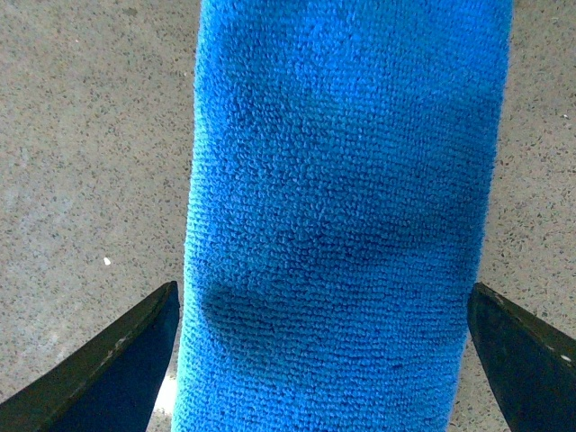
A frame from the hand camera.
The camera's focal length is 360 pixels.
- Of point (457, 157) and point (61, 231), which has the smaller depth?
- Point (457, 157) sits closer.
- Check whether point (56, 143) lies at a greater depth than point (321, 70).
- yes
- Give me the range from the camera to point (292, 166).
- Looks like 9.0 cm.
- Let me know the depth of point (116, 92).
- It's about 30.3 cm away.
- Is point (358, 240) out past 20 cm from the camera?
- no
